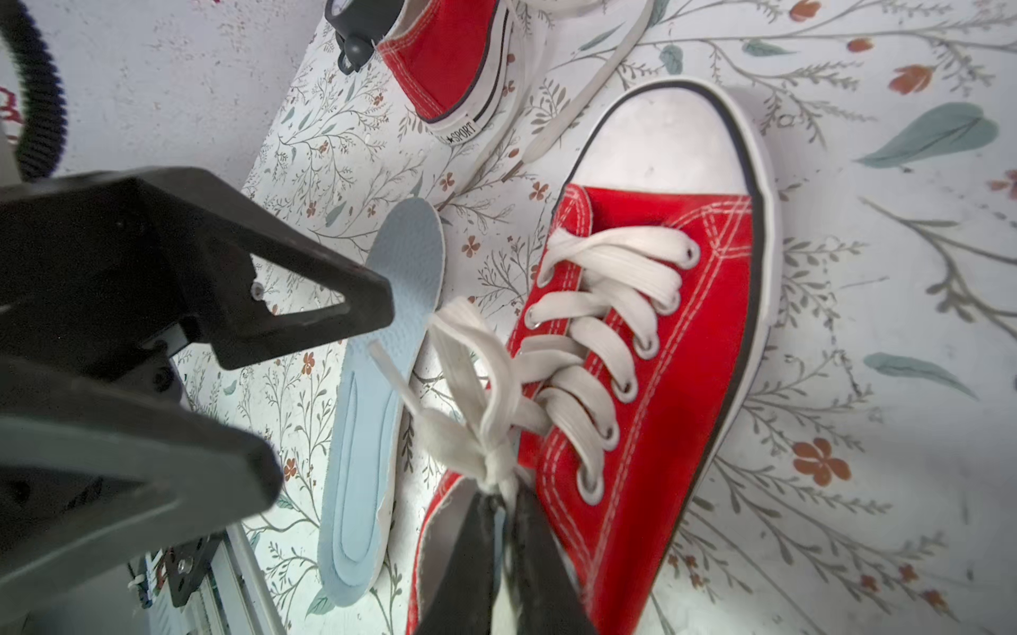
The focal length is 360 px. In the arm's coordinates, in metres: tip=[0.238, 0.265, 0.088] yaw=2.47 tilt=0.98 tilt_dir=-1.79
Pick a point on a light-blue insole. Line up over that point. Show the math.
Light-blue insole: at (408, 252)
Going straight down, the gripper lands at: (506, 513)
Offset right in the picture: about -0.121 m
Offset up in the picture: about 0.141 m
Picture right, in the arm's axes = (cos(yaw), sin(yaw)) = (cos(2.47), sin(2.47)) = (-0.783, 0.622)
Picture up, in the arm's axes = (-sin(yaw), cos(yaw)) = (-0.622, -0.783)
Move = offset right * picture right + offset up * picture up = -0.121 * (-0.783, 0.622) + 0.141 * (-0.622, -0.783) = (0.007, -0.186) m
Goal = tip + move = (0.238, 0.265) + (0.007, -0.186) = (0.245, 0.079) m
Length of the move = sqrt(0.007^2 + (-0.186)^2) = 0.186 m
Lined up before moving (within 0.02 m)? 0.186 >= 0.02, so no
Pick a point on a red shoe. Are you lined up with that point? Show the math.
Red shoe: at (648, 355)
Going straight down, the gripper lands at: (506, 513)
Offset right in the picture: about 0.036 m
Offset up in the picture: about 0.041 m
Picture right, in the arm's axes = (cos(yaw), sin(yaw)) = (cos(2.47), sin(2.47)) = (-0.783, 0.622)
Picture up, in the arm's axes = (-sin(yaw), cos(yaw)) = (-0.622, -0.783)
Move = offset right * picture right + offset up * picture up = 0.036 * (-0.783, 0.622) + 0.041 * (-0.622, -0.783) = (-0.054, -0.010) m
Goal = tip + move = (0.238, 0.265) + (-0.054, -0.010) = (0.184, 0.255) m
Length of the move = sqrt((-0.054)^2 + (-0.010)^2) = 0.055 m
Lined up (within 0.02 m)? 0.055 >= 0.02, so no
